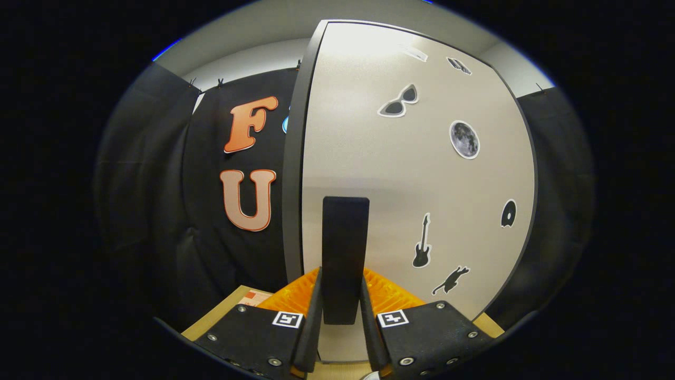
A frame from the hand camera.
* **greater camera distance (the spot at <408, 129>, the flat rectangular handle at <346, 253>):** The spot at <408, 129>.
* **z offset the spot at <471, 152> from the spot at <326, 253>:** 0.021 meters.
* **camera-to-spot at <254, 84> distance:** 0.687 meters.
